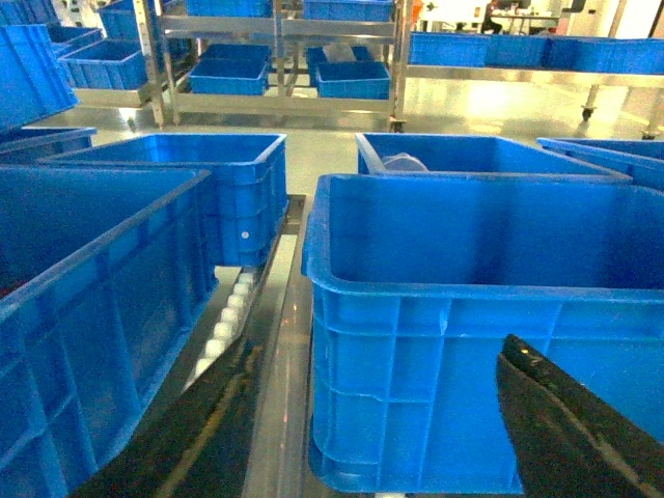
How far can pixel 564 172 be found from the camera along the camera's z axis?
707 millimetres

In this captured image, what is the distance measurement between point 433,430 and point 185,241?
33.9 centimetres

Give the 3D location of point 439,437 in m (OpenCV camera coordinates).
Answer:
(0.066, 0.119, 0.280)

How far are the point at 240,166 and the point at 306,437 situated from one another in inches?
14.99

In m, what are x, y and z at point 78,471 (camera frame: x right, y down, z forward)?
(-0.166, 0.134, 0.265)

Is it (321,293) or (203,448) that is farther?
(321,293)

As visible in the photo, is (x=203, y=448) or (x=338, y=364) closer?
(x=203, y=448)

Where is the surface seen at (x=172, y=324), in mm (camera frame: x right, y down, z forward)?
(-180, 70, 451)

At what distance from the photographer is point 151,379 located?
1.293ft

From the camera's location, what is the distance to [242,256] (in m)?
0.643

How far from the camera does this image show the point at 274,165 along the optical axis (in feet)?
2.432

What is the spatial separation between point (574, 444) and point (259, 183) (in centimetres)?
58.8

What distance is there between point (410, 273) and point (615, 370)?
0.340 metres

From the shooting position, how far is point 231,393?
8.1cm

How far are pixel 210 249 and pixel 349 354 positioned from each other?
1.439ft

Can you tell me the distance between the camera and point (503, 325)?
242 mm

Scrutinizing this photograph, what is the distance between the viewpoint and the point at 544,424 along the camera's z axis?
0.082m

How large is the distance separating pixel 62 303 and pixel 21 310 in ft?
0.116

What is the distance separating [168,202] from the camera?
1.356 ft

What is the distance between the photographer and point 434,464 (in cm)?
29.0

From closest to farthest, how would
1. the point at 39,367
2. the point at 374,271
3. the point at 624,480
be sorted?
1. the point at 624,480
2. the point at 39,367
3. the point at 374,271

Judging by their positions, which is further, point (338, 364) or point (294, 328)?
point (294, 328)

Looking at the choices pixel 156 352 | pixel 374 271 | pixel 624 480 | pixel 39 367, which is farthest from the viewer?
pixel 374 271
